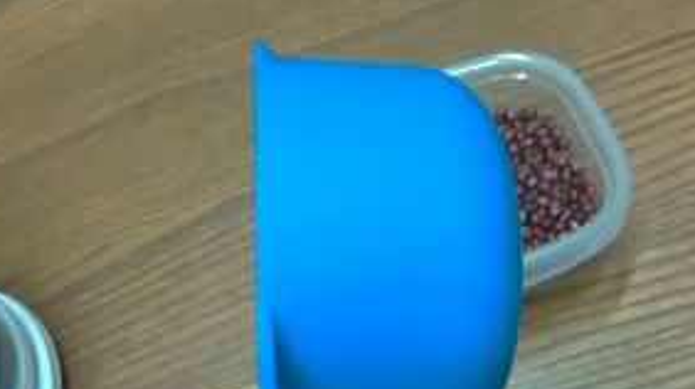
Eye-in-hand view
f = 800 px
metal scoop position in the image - No metal scoop in view
blue scoop in view - Yes
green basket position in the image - No green basket in this image
farther item, the point at column 1, row 360 vs the point at column 144, row 185 - The point at column 144, row 185
